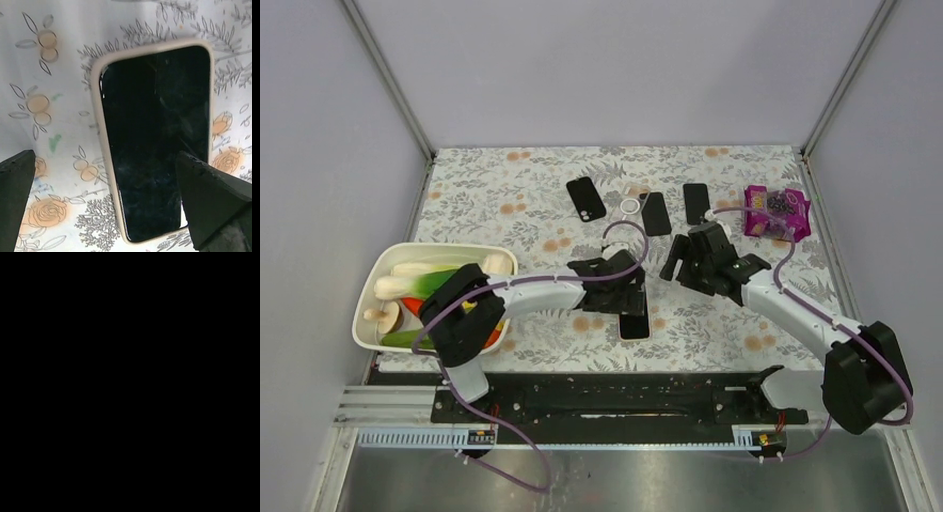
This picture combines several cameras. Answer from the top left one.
* **the phone at x=155, y=142_width:** 6.9 centimetres
